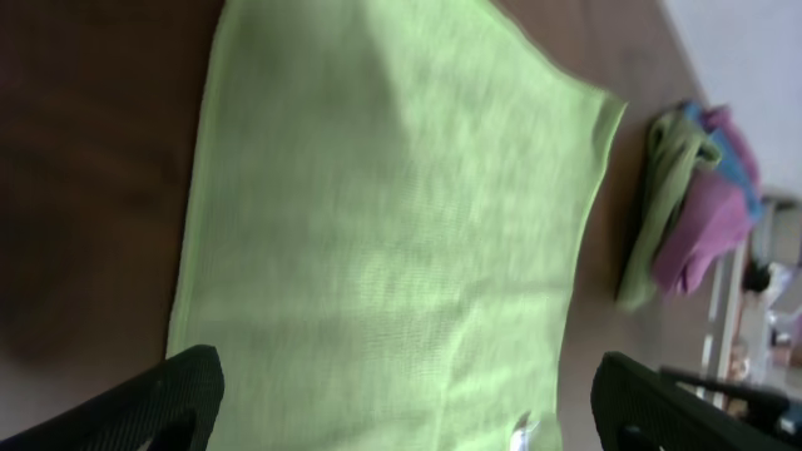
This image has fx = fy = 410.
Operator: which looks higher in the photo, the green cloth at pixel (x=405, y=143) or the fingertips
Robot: The green cloth at pixel (x=405, y=143).
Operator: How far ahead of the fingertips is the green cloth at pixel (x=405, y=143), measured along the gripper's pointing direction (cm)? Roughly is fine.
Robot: Roughly 13 cm.
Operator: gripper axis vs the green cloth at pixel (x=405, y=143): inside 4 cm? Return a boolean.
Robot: true
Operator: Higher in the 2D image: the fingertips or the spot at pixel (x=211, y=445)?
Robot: The fingertips.
